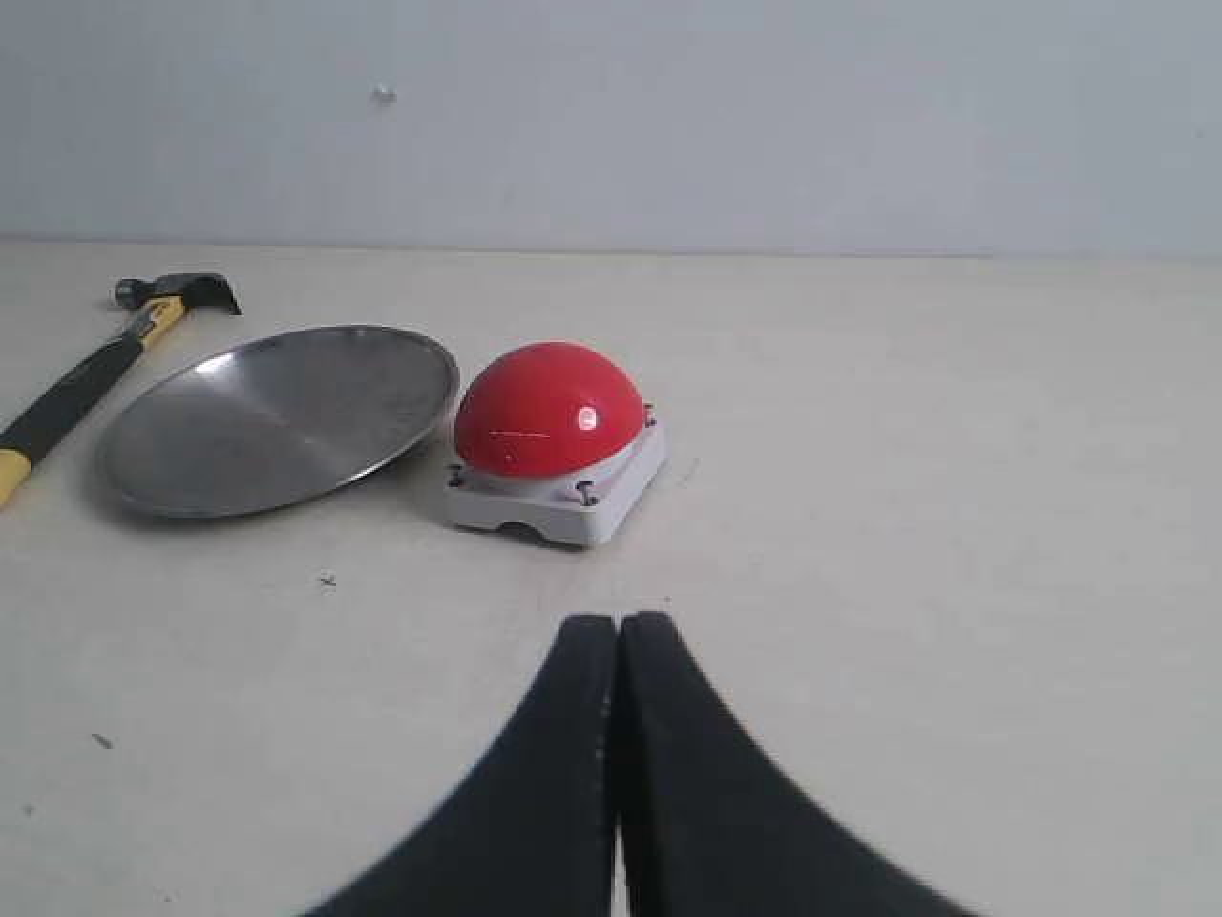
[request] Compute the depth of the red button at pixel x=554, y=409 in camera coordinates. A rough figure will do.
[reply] The red button at pixel x=554, y=409 lies at roughly 0.42 m from the camera.
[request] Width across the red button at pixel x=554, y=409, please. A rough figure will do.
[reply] Width-wise, the red button at pixel x=554, y=409 comes in at 0.09 m.
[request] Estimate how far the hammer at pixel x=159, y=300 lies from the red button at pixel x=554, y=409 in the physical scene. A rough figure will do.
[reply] The vector from the red button at pixel x=554, y=409 to the hammer at pixel x=159, y=300 has a length of 0.46 m.
